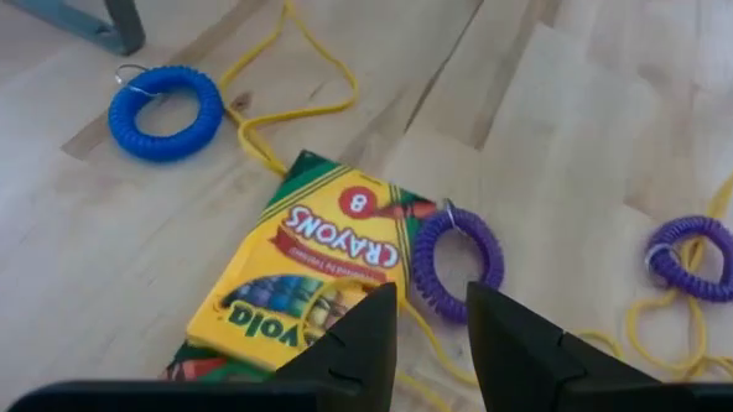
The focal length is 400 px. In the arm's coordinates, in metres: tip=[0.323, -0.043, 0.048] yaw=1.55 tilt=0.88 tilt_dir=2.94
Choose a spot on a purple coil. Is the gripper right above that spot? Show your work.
Purple coil: pixel (723, 291)
Going straight down, the gripper lands at: (388, 349)
Error right in the picture ≈ 0.169 m
Error up in the picture ≈ 0.035 m
Picture right, in the arm's axes = (cos(yaw), sin(yaw)) = (cos(1.55), sin(1.55)) = (0.021, 1.000)
Picture up, in the arm's axes = (-sin(yaw), cos(yaw)) = (-1.000, 0.021)
Move = error right × picture right + error up × picture up = 0.169 × (0.021, 1.000) + 0.035 × (-1.000, 0.021) = (-0.031, 0.170) m
Target = tip + move = (0.323, -0.043) + (-0.031, 0.170) = (0.292, 0.127) m
Distance to move = √((-0.031)² + 0.170²) = 0.173 m
Lined up (within 0.02 m)? 0.173 ≥ 0.02, so no
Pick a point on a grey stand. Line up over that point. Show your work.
Grey stand: pixel (118, 36)
Going straight down, the gripper lands at: (388, 349)
Error right in the picture ≈ -0.144 m
Error up in the picture ≈ 0.145 m
Picture right, in the arm's axes = (cos(yaw), sin(yaw)) = (cos(1.55), sin(1.55)) = (0.021, 1.000)
Picture up, in the arm's axes = (-sin(yaw), cos(yaw)) = (-1.000, 0.021)
Move = error right × picture right + error up × picture up = -0.144 × (0.021, 1.000) + 0.145 × (-1.000, 0.021) = (-0.148, -0.141) m
Target = tip + move = (0.323, -0.043) + (-0.148, -0.141) = (0.175, -0.184) m
Distance to move = √((-0.148)² + (-0.141)²) = 0.204 m
Lined up before the move (within 0.02 m)? 0.204 ≥ 0.02, so no
